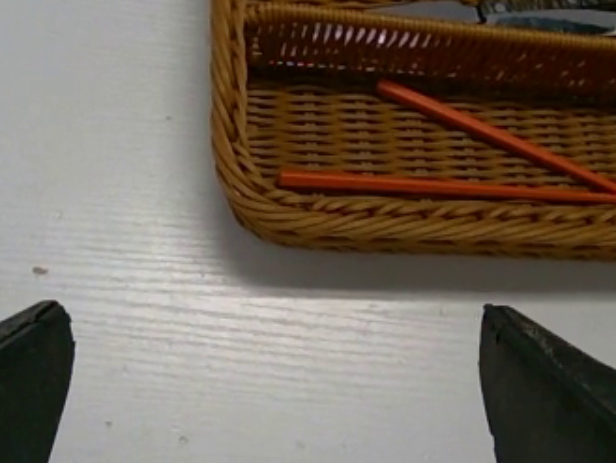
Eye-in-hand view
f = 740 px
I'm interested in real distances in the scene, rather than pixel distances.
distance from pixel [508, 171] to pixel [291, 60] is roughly 5 inches
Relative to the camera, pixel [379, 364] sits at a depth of 14 inches.
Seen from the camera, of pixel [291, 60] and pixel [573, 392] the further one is pixel [291, 60].
